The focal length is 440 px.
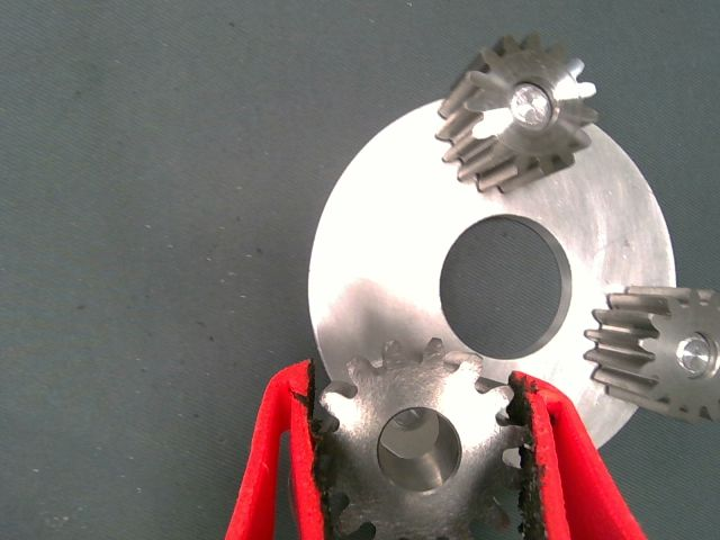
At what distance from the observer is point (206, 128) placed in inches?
5.77

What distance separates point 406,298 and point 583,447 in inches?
3.33

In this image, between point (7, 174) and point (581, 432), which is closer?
point (581, 432)

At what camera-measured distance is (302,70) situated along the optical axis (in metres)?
0.152

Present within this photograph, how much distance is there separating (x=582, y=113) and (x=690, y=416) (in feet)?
0.331

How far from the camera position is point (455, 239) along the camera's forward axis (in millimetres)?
154

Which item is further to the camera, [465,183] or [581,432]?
[465,183]

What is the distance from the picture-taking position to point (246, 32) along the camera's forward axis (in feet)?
0.490

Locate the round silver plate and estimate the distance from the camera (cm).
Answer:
(372, 224), 14.9 cm

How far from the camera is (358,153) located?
14.9 centimetres

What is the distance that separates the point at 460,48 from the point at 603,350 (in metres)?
0.122

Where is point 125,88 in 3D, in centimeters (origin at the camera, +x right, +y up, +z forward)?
(-7.9, 6.1, 14.2)

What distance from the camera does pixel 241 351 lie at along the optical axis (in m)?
0.148

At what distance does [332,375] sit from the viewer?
14.7cm

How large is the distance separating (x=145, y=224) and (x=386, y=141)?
8.5cm

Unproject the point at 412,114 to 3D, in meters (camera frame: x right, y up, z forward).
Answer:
(0.016, 0.056, 0.152)

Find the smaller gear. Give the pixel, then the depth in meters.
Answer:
(361, 433), 0.078 meters

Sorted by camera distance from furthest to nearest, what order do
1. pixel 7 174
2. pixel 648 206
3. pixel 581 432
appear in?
pixel 648 206 > pixel 7 174 > pixel 581 432

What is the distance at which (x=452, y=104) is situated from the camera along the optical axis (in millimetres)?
142
